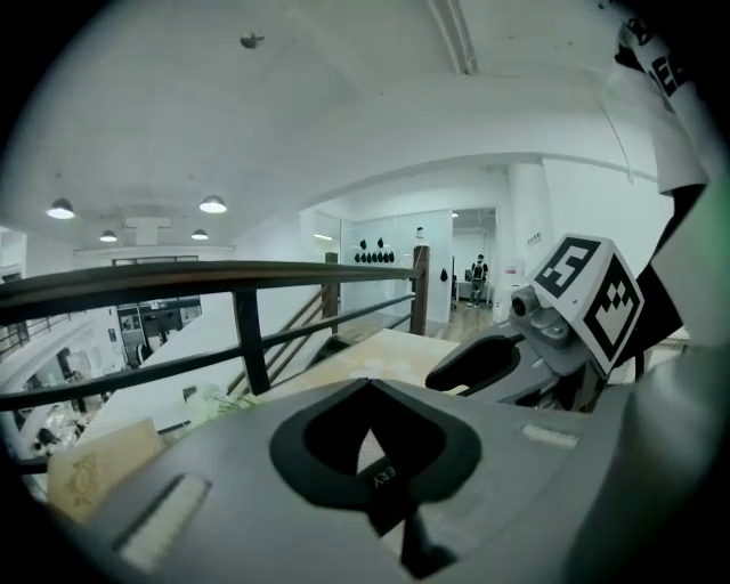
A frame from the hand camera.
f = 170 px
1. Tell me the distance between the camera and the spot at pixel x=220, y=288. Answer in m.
0.33 meters
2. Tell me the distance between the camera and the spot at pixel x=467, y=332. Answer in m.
2.79 meters
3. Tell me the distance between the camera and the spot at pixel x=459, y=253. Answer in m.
3.89 meters
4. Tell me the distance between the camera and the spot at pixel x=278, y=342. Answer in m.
0.49 meters
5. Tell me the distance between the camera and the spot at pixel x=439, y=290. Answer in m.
3.44 meters
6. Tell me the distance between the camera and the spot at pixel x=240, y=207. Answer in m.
3.63 meters
